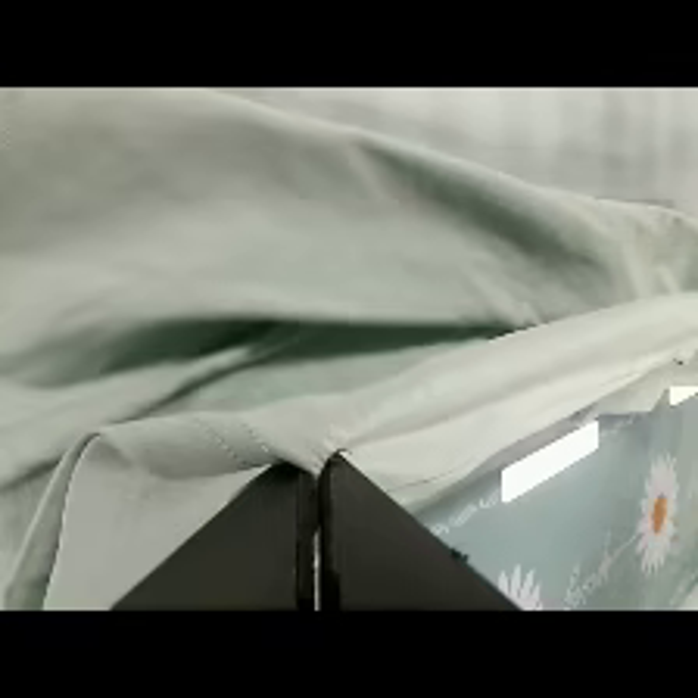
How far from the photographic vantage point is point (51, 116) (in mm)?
244

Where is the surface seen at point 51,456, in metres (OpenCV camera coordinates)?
(-0.092, 0.032, 0.250)

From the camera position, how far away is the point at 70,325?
253 mm

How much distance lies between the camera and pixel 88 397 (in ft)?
0.858

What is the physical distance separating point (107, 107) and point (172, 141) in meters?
0.027

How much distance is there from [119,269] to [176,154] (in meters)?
0.049

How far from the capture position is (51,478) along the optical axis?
0.822 ft

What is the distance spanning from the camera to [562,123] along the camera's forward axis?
1.647 feet

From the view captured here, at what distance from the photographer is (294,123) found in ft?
1.027

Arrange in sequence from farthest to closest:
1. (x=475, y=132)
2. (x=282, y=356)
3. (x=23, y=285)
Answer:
(x=475, y=132), (x=282, y=356), (x=23, y=285)

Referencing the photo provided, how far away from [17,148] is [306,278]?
133 millimetres

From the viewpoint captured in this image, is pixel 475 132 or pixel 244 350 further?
pixel 475 132

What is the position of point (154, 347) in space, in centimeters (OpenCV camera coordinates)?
(-6.4, -0.5, 27.9)

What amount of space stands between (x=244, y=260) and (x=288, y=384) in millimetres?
59

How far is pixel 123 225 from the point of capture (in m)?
0.267

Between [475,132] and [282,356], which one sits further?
[475,132]

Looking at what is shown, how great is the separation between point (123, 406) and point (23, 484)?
43mm

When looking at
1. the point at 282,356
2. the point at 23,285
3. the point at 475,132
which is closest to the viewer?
the point at 23,285

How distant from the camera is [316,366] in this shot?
34.0cm

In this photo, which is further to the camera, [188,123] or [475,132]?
[475,132]

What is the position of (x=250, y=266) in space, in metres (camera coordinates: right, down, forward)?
(-0.031, -0.039, 0.307)

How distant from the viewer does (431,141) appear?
1.296 feet

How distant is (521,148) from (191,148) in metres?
0.258
